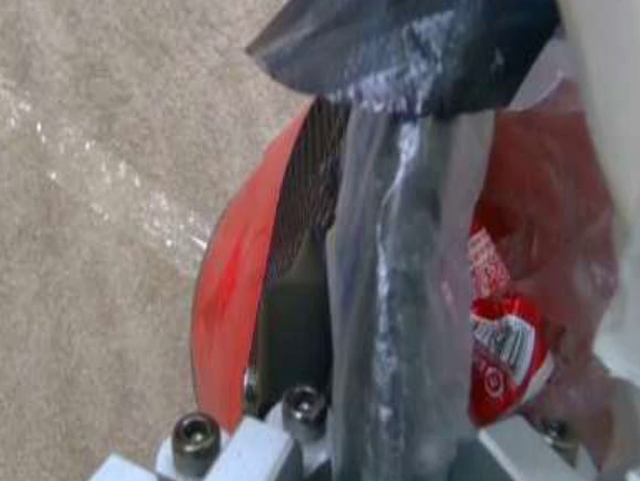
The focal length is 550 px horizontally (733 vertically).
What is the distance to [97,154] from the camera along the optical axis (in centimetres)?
44.3

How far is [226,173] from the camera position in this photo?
1.588ft

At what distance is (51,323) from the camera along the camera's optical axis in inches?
15.29

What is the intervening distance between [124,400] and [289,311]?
31.8 cm

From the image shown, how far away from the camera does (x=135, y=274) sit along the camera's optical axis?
42.4 centimetres

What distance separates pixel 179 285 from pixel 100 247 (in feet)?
0.216

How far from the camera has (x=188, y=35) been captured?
51.5cm

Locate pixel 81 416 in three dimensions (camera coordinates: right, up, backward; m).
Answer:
(-0.172, -0.095, -0.377)

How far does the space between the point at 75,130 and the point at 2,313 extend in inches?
5.08

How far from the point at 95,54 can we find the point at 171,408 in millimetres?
245

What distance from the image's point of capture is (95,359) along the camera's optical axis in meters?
0.392

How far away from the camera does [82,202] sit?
0.426 metres

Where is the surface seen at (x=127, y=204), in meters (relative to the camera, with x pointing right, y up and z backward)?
(-0.160, 0.022, -0.440)

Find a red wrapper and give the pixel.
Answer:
(512,347)

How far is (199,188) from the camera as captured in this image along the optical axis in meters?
0.469

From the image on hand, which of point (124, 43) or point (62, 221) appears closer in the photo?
point (62, 221)

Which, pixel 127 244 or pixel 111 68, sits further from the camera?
pixel 111 68

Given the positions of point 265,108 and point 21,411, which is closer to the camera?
point 21,411
